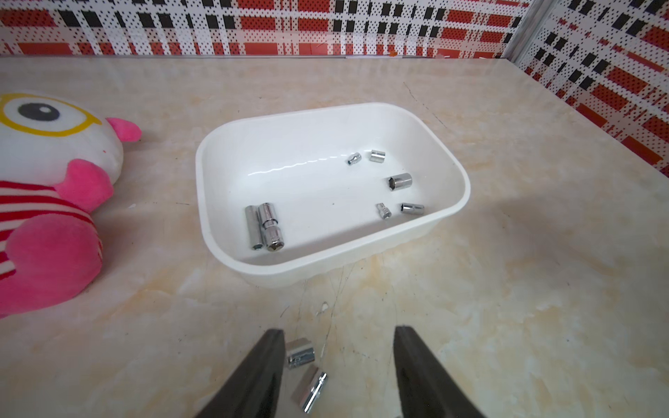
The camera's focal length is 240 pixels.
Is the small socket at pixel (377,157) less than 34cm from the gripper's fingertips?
yes

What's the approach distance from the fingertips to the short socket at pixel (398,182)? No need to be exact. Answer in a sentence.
To be level with the short socket at pixel (398,182), the gripper must still advance 21cm.

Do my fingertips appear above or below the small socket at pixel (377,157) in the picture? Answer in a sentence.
In the picture, the fingertips are below the small socket at pixel (377,157).

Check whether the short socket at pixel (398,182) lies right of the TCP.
yes

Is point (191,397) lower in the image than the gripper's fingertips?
Yes.

